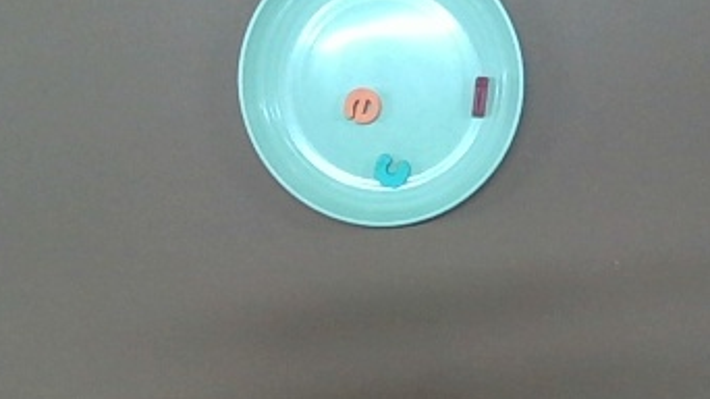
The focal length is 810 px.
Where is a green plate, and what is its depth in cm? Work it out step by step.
Location: (310, 127)
Edge pixels: (237, 82), (524, 82)
Size in the image = 524 − 237 = 287 px
Real size ≈ 19.8 cm
Depth = focal length × real size / size in the image = 810 × 19.8 / 287 = 55.9 cm
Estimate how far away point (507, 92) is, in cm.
56.1
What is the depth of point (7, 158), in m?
0.595
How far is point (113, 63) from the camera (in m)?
0.582
